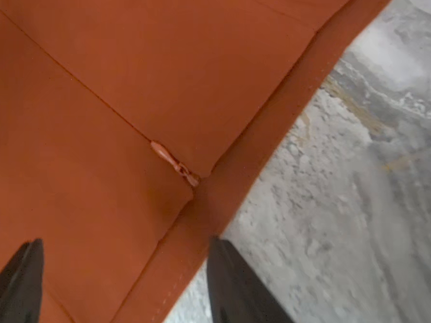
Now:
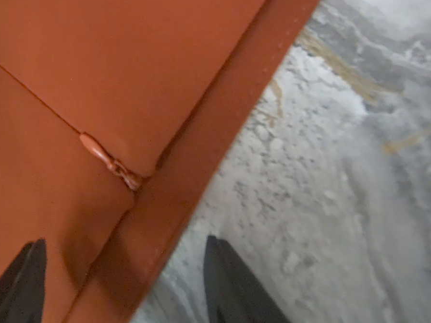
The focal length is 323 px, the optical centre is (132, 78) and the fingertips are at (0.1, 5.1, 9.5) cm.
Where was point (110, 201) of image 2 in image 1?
[175, 194]
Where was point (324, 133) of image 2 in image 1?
[340, 153]
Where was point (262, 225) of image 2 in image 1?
[292, 219]
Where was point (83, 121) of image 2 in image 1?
[154, 132]
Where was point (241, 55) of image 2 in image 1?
[281, 93]
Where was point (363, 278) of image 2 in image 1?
[366, 260]
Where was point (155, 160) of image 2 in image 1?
[212, 165]
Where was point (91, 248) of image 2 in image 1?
[159, 228]
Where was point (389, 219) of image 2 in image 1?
[386, 218]
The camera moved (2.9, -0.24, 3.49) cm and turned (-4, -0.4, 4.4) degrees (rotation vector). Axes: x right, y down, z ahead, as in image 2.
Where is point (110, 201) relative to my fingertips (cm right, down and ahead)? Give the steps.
In image 1: (175, 194)
Lens distortion: small
Without the rotation = (175, 194) rotated by (4, 0.4, -4.4) degrees = (184, 166)
Parallax in x = 184 - 110 = 74 px
Pixels from centre = 184 - 132 = 52 px
Depth = (focal length · move right - pixels from centre · move ahead) / parallax = (323 · 2.9 - 52 · 3.49) / 74 = (936.7 - 181.48) / 74 = 755.22 / 74 = 10.2 cm
Right of the camera ≈ -0.7 cm
Down from the camera ≈ 3.6 cm
From the fingertips = (right, down, depth) - fingertips = (-0.7, 3.6, 10.2) - (0.1, 5.1, 9.5) = (-0.8, -1.5, 0.7) cm
Between the fingers? maybe
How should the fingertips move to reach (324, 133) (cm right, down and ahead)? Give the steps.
In image 1: (340, 153)
Lens distortion: small
Without the rotation = (340, 153) rotated by (4, 0.4, -4.4) degrees = (345, 114)
Parallax in x = 345 - 324 = 21 px
Pixels from centre = 345 - 132 = 213 px
Depth = (focal length · move right - pixels from centre · move ahead) / parallax = (323 · 2.9 - 213 · 3.49) / 21 = (936.7 - 743.37) / 21 = 193.33 / 21 = 9.2 cm
Right of the camera = (x - centre x) · depth / focal length = (324 - 132) · 9.2 / 323 = 5.5 cm
Down from the camera = (y - centre y) · depth / focal length = (133 - 78) · 9.2 / 323 = 1.6 cm
From the fingertips = (right, down, depth) - fingertips = (5.5, 1.6, 9.2) - (0.1, 5.1, 9.5) = (5.4, -3.5, -0.3) cm
Between the fingers? no
